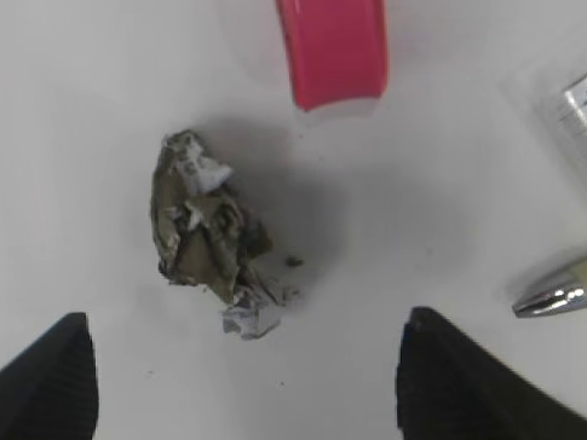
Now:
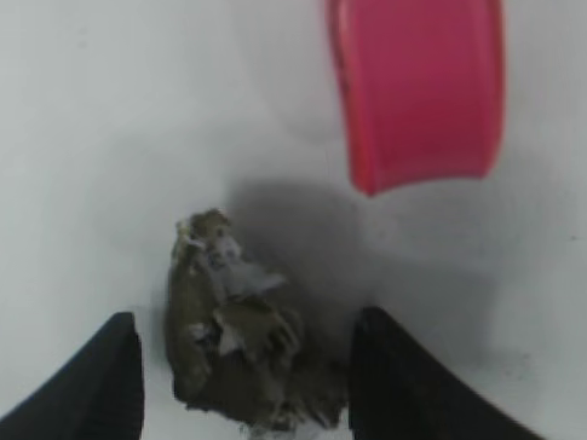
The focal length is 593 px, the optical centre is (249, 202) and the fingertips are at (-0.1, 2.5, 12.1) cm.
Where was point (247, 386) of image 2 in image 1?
[212, 261]
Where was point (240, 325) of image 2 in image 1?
[201, 206]
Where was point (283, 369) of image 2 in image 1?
[233, 239]
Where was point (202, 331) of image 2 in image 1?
[176, 213]
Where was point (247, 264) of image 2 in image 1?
[205, 158]
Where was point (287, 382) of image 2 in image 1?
[238, 252]
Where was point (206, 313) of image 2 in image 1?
[180, 202]
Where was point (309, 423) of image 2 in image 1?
[268, 304]
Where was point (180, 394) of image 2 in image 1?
[164, 270]
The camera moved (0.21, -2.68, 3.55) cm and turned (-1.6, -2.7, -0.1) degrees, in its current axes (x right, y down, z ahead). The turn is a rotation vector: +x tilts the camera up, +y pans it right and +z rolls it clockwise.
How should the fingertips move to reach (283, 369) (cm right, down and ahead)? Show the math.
In image 1: (233, 239)
Lens distortion: small
Corrected for the turn = (233, 239) rotated by (1.6, 2.7, 0.1) degrees = (261, 222)
Parallax in y = 222 − 369 = -147 px
Pixels from centre = 222 − 202 = 20 px
Depth = (focal length × move down − pixels from centre × move ahead) / parallax = (593 × (-2.68) − 20 × 3.55) / (-147) = (-1589.24 − 71) / (-147) = -1660.24 / (-147) = 11.3 cm
Right of the camera = (x − centre x) × depth / focal length = (283 − 249) × 11.3 / 593 = 0.6 cm
Down from the camera = (y − centre y) × depth / focal length = (369 − 202) × 11.3 / 593 = 3.2 cm
From the fingertips = (right, down, depth) − fingertips = (0.6, 3.2, 11.3) − (-0.1, 2.5, 12.1) = (0.7, 0.7, -0.8) cm
Would closing now pinch that exact spot? yes
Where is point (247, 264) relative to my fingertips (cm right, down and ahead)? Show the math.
In image 1: (205, 158)
Lens distortion: small
Corrected for the turn = (205, 158) rotated by (1.6, 2.7, 0.1) degrees = (233, 141)
Parallax in y = 141 − 264 = -123 px
Pixels from centre = 141 − 202 = -61 px
Depth = (focal length × move down − pixels from centre × move ahead) / parallax = (593 × (-2.68) − (-61) × 3.55) / (-123) = (-1589.24 − (-216.55)) / (-123) = -1372.69 / (-123) = 11.2 cm
Right of the camera = (x − centre x) × depth / focal length = (247 − 249) × 11.2 / 593 = 0.0 cm
Down from the camera = (y − centre y) × depth / focal length = (264 − 202) × 11.2 / 593 = 1.2 cm
From the fingertips = (right, down, depth) − fingertips = (0.0, 1.2, 11.2) − (-0.1, 2.5, 12.1) = (0.1, -1.3, -0.9) cm
Would closing now pinch that exact spot? maybe
